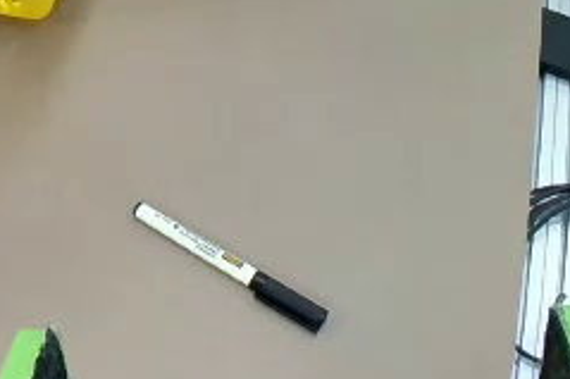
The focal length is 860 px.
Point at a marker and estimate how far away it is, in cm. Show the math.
Location: (292, 303)
Edges: (135, 207), (324, 324)
Span in the image = √((324 − 135)² + (324 − 207)²) = 222 px
Physical span ≈ 13.8 cm
Distance from the camera = focal length × physical span / span in the image = 860 × 13.8 / 222 = 53.5 cm
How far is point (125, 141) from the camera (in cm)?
56.3
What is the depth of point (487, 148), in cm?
56.4
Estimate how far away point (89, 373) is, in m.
0.484
